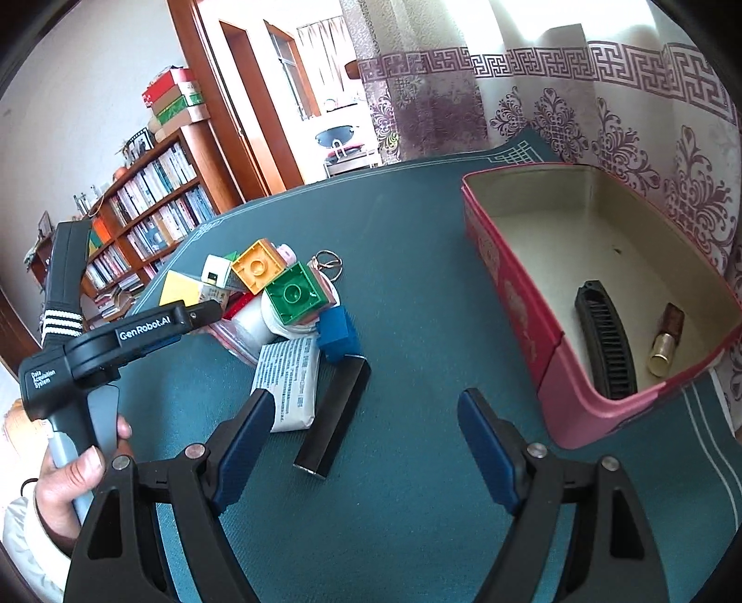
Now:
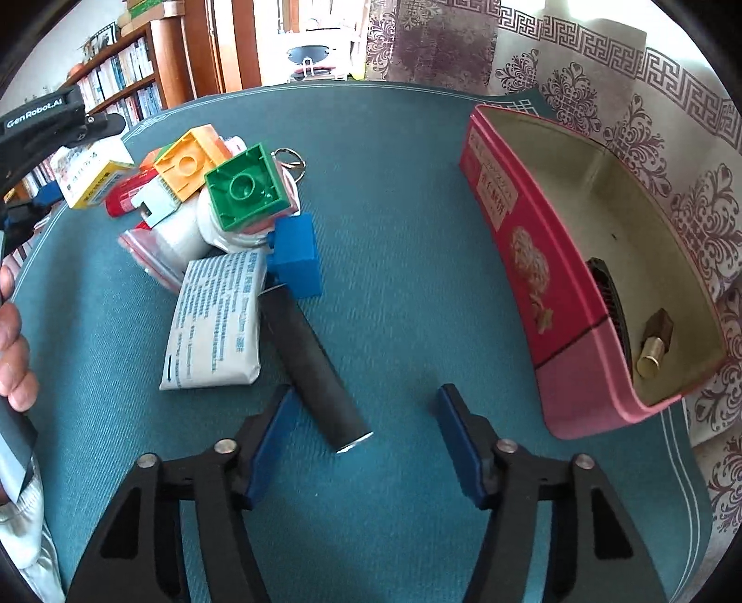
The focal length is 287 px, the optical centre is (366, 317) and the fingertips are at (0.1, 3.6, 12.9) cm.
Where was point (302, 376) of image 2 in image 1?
[347, 420]
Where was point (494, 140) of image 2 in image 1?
[476, 208]
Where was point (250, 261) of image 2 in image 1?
[306, 345]
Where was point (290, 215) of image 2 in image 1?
[331, 307]
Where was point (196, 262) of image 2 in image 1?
[267, 346]
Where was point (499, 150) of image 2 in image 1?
[481, 216]
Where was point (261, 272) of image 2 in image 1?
[315, 352]
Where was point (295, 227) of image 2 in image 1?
[335, 315]
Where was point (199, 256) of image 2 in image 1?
[269, 341]
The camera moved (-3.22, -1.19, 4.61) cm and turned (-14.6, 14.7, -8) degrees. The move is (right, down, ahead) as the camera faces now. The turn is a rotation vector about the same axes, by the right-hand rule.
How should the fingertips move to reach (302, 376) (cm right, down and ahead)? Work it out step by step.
In image 1: (347, 420)
Lens distortion: too large to triangulate
Estimated depth ≈ 11.8 cm
Right of the camera = (x - centre x) × depth / focal length = (302 - 366) × 11.8 / 287 = -2.6 cm
Down from the camera = (y - centre y) × depth / focal length = (376 - 317) × 11.8 / 287 = 2.4 cm
Offset = (right, down, depth) - fingertips = (-2.6, 2.4, 11.8) - (0.1, 3.6, 12.9) = (-2.7, -1.2, -1.1) cm
If I closed now, would that point be between the fingertips? maybe
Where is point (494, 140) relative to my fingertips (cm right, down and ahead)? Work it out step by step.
In image 1: (476, 208)
Lens distortion: too large to triangulate
Estimated depth ≈ 14.9 cm
Right of the camera ≈ 8.5 cm
Down from the camera ≈ -11.7 cm
Offset = (right, down, depth) - fingertips = (8.5, -11.7, 14.9) - (0.1, 3.6, 12.9) = (8.4, -15.3, 2.0) cm
If I closed now, would that point be between the fingertips? no
